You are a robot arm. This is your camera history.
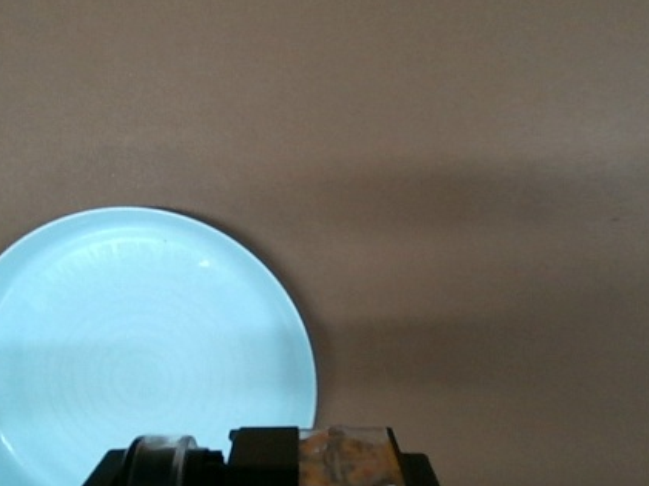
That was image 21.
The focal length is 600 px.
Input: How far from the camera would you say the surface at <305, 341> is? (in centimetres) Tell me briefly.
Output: Roughly 29.9 cm from the viewpoint.
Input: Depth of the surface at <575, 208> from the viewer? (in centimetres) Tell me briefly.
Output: 31.7 cm.
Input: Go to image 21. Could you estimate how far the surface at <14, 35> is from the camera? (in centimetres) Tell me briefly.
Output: Close to 29.1 cm.
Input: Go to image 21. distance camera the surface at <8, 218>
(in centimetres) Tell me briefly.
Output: Looks like 29.8 cm.
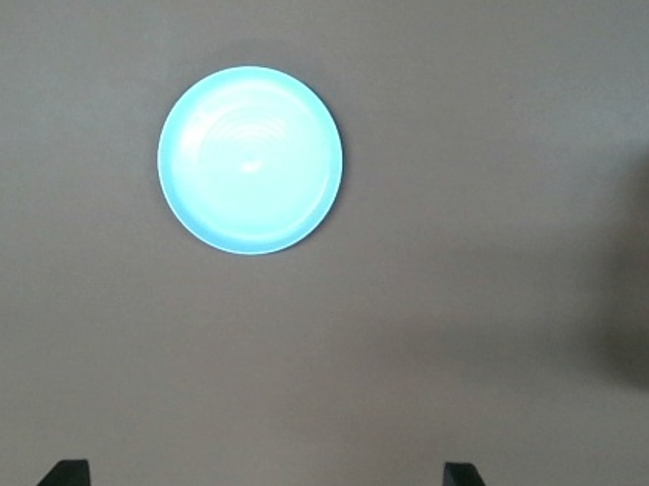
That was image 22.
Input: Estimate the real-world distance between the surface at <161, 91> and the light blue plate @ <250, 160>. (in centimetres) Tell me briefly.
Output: approx 11.7 cm
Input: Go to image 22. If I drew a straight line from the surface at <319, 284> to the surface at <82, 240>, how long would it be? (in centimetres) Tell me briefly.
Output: Straight line: 25.8 cm.
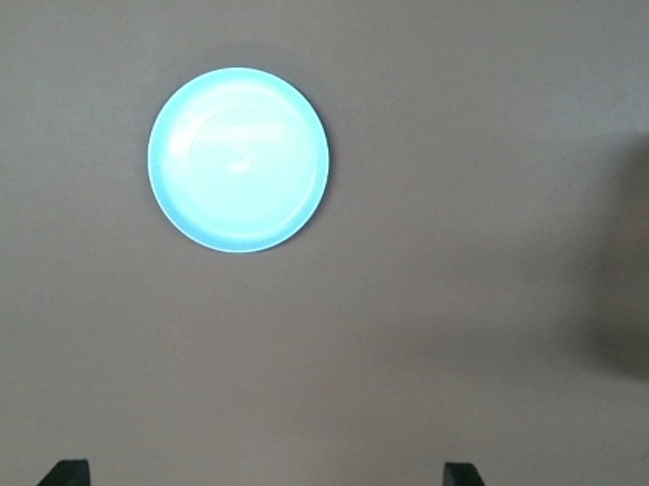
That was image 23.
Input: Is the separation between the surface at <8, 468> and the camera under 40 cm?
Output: No.
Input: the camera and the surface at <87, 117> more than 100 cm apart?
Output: No.
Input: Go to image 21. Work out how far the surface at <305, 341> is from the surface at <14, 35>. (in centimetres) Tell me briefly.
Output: About 20.8 cm, straight-line.
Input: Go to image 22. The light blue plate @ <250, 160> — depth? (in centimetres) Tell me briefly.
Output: Approximately 60.6 cm.
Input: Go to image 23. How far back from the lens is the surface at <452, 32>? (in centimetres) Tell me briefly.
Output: The camera is 60.6 cm from the surface at <452, 32>.
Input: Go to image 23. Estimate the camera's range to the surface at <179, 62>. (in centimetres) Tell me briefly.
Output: The camera is 61.6 cm from the surface at <179, 62>.
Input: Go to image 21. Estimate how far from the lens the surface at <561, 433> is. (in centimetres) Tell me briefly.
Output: Close to 32.9 cm.
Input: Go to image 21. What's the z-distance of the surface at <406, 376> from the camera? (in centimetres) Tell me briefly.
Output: Roughly 32.0 cm from the viewpoint.
